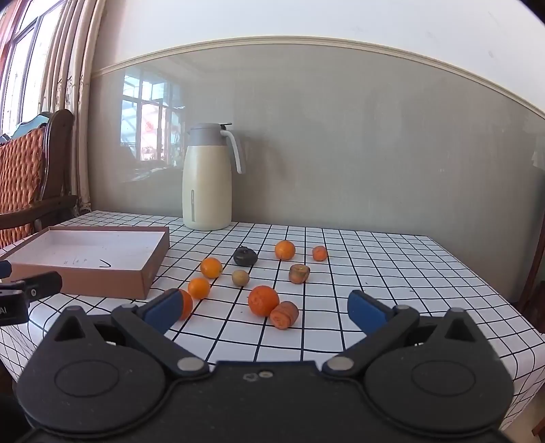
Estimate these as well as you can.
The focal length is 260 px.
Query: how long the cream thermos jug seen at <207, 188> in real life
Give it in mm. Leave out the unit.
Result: 271
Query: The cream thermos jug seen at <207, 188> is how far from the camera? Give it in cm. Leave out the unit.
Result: 61.0
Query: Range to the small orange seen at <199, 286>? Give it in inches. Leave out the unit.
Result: 13.2
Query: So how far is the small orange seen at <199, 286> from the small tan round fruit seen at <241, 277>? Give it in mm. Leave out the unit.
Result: 69
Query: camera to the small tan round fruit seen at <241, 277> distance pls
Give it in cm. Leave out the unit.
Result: 37.7
